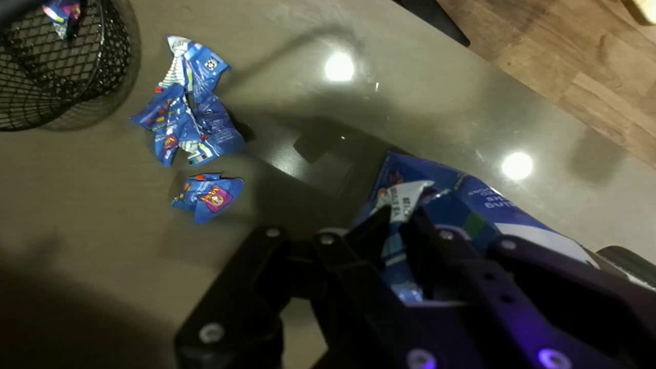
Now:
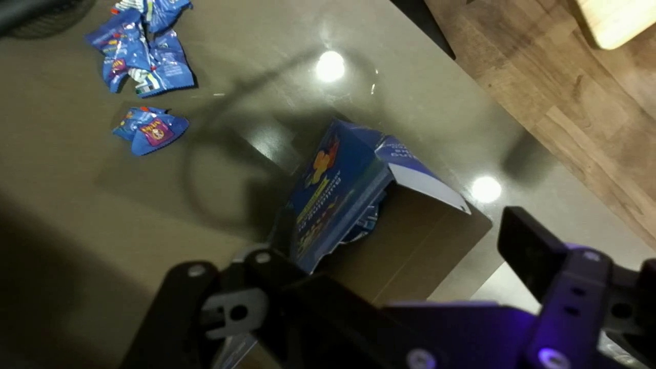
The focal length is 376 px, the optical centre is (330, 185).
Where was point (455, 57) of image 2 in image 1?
[469, 43]
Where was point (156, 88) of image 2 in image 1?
[209, 156]
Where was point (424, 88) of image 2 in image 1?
[475, 104]
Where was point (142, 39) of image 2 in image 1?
[188, 110]
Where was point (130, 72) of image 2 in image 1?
[180, 144]
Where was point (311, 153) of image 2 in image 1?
[369, 190]
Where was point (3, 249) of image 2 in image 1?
[85, 333]
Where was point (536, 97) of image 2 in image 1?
[560, 66]
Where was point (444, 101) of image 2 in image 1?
[497, 114]
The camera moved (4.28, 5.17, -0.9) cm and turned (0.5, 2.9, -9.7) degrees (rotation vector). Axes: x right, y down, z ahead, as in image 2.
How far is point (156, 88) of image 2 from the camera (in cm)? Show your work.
In image 1: (209, 156)
Lens distortion: small
With the camera's turn undone = (209, 156) rotated by (-0.5, -2.9, 9.7) degrees = (194, 137)
Parallax in y = 137 - 88 = 49 px
Pixels from centre = 137 - 185 = -48 px
Depth = (focal length * move down - pixels from centre * move ahead) / parallax = (376 * 5.17 - (-48) * (-0.9)) / 49 = (1943.92 - 43.2) / 49 = 1900.72 / 49 = 38.8 cm
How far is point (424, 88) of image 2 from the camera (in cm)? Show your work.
In image 1: (475, 104)
Lens distortion: small
With the camera's turn undone = (475, 104) rotated by (-0.5, -2.9, 9.7) degrees = (464, 132)
Parallax in y = 132 - 88 = 44 px
Pixels from centre = 132 - 185 = -53 px
Depth = (focal length * move down - pixels from centre * move ahead) / parallax = (376 * 5.17 - (-53) * (-0.9)) / 44 = (1943.92 - 47.7) / 44 = 1896.22 / 44 = 43.1 cm
